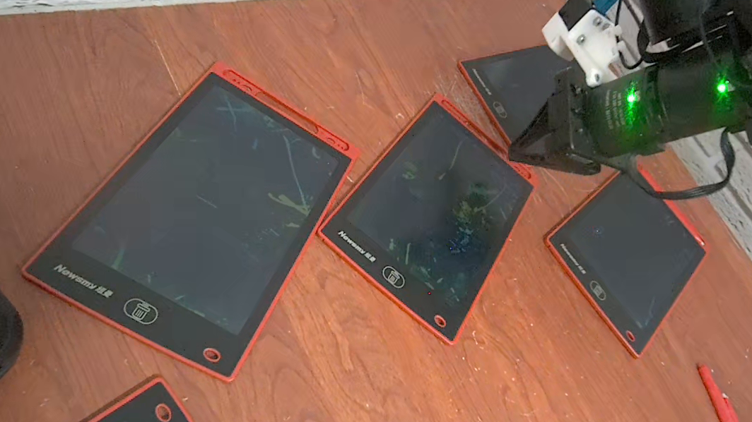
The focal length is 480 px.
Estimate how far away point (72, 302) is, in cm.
29.8
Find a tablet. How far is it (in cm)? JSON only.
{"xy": [175, 254], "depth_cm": 33.6}
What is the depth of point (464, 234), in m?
0.447
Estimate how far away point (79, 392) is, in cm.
28.4
